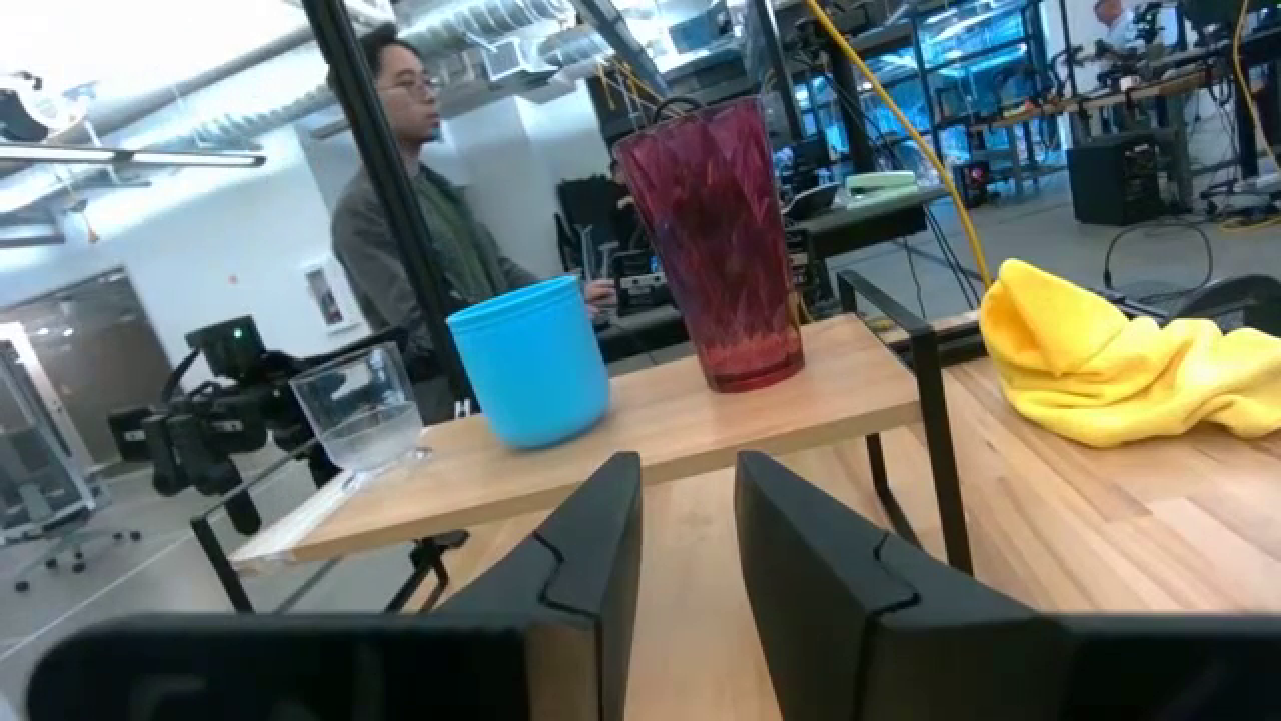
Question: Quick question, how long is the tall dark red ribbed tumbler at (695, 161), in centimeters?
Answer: approx. 15.8 cm

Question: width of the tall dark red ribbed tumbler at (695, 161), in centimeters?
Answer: approx. 7.0 cm

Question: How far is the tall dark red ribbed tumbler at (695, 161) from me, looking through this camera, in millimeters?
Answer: approx. 354 mm

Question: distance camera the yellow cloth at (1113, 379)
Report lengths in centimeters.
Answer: approx. 53.3 cm

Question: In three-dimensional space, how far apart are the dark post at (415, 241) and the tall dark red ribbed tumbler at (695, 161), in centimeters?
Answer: approx. 52.3 cm

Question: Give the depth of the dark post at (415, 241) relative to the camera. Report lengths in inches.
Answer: approx. 30.8 in

